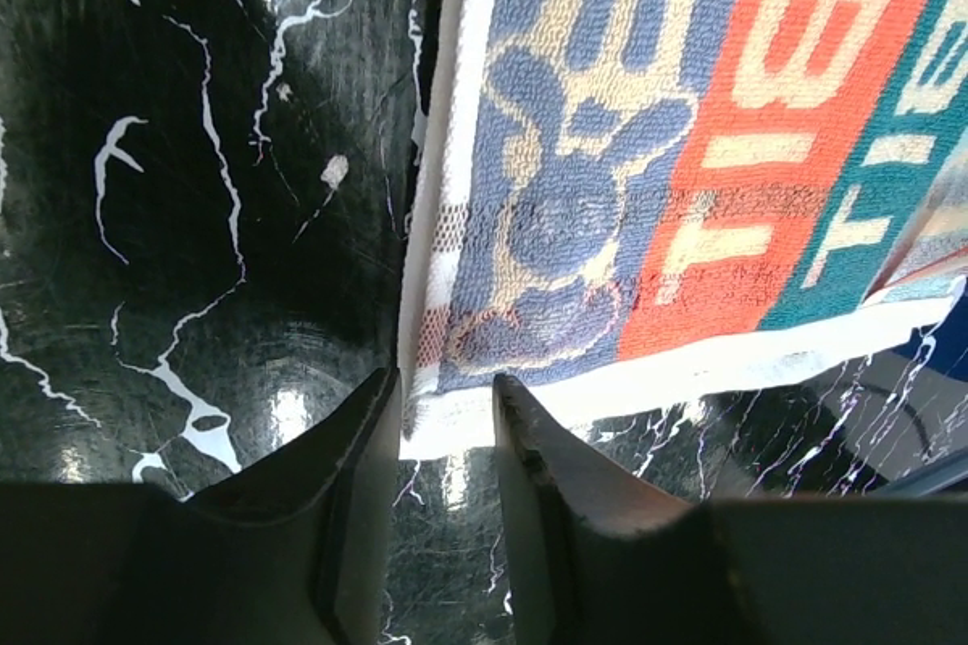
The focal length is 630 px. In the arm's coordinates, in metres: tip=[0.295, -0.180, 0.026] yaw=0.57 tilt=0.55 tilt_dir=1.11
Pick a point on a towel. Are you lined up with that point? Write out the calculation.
Towel: pixel (697, 126)
Going straight down, the gripper lands at: (426, 365)
Offset right in the image: about 0.070 m
Offset up in the image: about 0.052 m
Image right, in the arm's axes = (cos(yaw), sin(yaw)) = (cos(0.57), sin(0.57)) = (0.842, 0.540)
Image up, in the arm's axes = (-sin(yaw), cos(yaw)) = (-0.540, 0.842)
Move = offset right * image right + offset up * image up = 0.070 * (0.842, 0.540) + 0.052 * (-0.540, 0.842) = (0.031, 0.082) m
Target = tip + move = (0.295, -0.180) + (0.031, 0.082) = (0.326, -0.098) m
Length of the move = sqrt(0.031^2 + 0.082^2) = 0.088 m
Lined up (within 0.02 m)? 0.088 >= 0.02, so no
